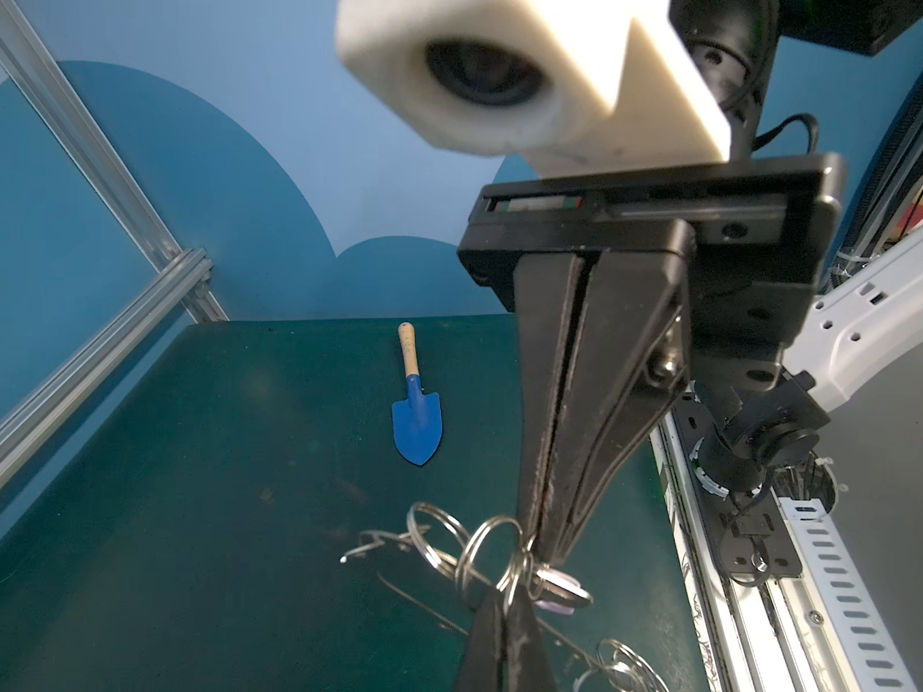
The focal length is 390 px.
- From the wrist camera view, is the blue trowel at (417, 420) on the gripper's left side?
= yep
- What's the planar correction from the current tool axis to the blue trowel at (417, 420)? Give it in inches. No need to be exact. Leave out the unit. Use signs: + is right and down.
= [-4, 6]
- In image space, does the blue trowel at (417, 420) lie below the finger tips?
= nope
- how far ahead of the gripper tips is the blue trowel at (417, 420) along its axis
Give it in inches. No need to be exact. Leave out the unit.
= 14
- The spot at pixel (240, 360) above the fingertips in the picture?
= yep
